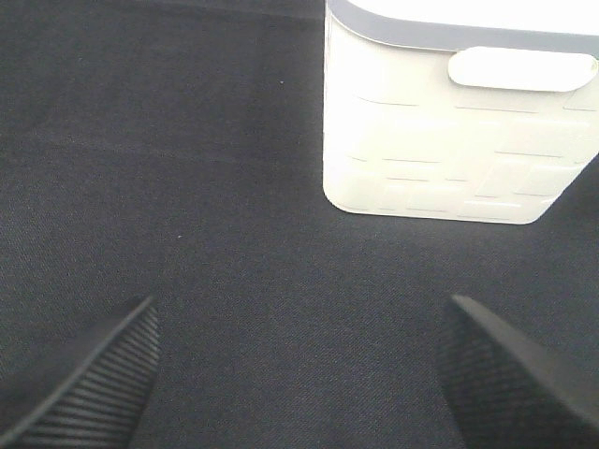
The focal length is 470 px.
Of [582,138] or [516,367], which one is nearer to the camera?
[516,367]

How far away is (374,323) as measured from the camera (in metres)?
0.342

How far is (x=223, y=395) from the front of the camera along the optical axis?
0.999 ft

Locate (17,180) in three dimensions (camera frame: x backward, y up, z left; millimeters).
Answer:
(-399, 24, 238)

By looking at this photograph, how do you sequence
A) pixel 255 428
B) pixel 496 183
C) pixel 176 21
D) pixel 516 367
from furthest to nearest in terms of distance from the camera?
pixel 176 21, pixel 496 183, pixel 255 428, pixel 516 367

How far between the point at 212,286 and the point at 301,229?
0.284ft

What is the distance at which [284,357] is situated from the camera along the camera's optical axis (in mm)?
322

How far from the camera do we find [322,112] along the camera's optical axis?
47.7 centimetres

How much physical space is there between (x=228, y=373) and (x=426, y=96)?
220 millimetres

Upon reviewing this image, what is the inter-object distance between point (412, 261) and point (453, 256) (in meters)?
0.035

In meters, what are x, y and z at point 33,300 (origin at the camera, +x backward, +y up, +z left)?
(-0.334, -0.065, 0.188)

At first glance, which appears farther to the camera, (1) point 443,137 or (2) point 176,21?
(2) point 176,21

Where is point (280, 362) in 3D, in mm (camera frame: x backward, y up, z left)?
(-320, -105, 13)

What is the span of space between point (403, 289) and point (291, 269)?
8.8 cm

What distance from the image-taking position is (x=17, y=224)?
0.372m

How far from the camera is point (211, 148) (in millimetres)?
437

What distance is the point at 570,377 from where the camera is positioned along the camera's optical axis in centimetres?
7.9

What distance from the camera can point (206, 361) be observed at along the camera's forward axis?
0.317 metres

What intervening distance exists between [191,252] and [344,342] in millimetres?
136

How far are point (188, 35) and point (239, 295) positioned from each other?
0.338 meters

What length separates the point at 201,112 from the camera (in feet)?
1.526

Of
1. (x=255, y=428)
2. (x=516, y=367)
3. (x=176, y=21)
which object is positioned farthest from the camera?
(x=176, y=21)

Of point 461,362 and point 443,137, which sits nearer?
point 461,362
